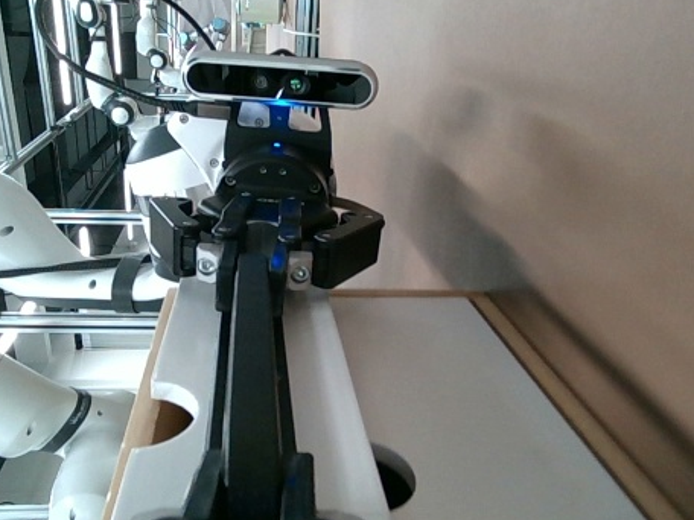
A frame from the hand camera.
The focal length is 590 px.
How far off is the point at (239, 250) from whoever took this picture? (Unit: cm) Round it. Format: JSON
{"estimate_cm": 27}

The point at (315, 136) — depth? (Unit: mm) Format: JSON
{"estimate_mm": 336}

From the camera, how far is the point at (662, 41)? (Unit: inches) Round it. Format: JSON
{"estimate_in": 9}

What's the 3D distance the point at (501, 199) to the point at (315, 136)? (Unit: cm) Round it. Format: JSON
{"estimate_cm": 12}

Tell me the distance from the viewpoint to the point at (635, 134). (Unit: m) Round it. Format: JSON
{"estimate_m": 0.25}

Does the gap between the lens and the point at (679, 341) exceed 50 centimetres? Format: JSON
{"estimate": false}

